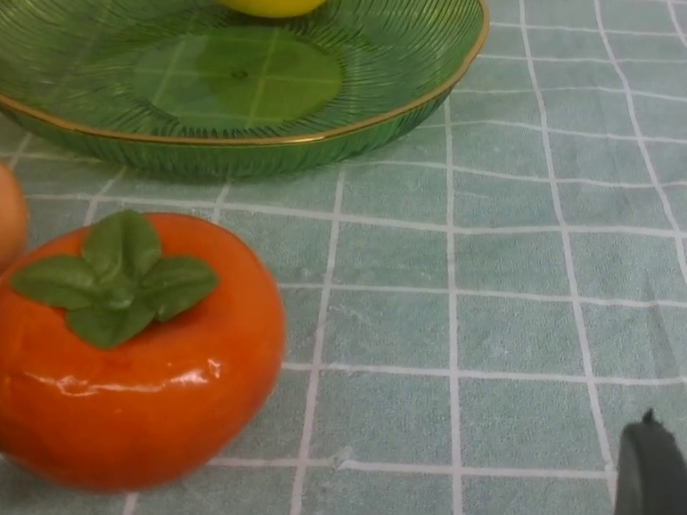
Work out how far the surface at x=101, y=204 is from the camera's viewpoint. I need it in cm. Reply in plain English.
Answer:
I'd say 35.0 cm.
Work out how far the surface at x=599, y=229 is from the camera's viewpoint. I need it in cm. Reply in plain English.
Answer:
I'd say 34.0 cm.
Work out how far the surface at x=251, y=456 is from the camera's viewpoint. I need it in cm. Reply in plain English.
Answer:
I'd say 25.6 cm.
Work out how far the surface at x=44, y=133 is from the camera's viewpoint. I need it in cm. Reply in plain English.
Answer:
I'd say 35.6 cm.
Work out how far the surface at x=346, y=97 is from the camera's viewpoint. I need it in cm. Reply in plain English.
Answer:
I'd say 42.1 cm.
